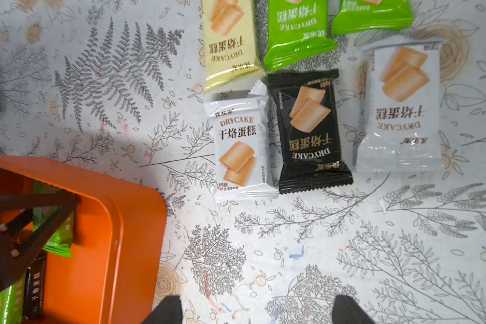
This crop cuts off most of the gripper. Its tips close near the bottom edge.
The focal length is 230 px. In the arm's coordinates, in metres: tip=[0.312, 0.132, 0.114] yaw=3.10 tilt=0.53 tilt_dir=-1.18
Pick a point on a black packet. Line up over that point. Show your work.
Black packet: pixel (35, 292)
Spot straight below the gripper: (286, 244)
Error right in the picture ≈ -0.264 m
Error up in the picture ≈ -0.063 m
Picture right, in the arm's axes = (cos(yaw), sin(yaw)) = (cos(3.10), sin(3.10)) = (-0.999, 0.042)
Picture up, in the arm's axes = (-sin(yaw), cos(yaw)) = (-0.042, -0.999)
Move = error right × picture right + error up × picture up = -0.264 × (-0.999, 0.042) + (-0.063) × (-0.042, -0.999) = (0.266, 0.052) m
Target = tip + move = (0.312, 0.132) + (0.266, 0.052) = (0.578, 0.184) m
Distance to move = √(0.266² + 0.052²) = 0.271 m
Already lined up (within 0.02 m)? 0.271 ≥ 0.02, so no
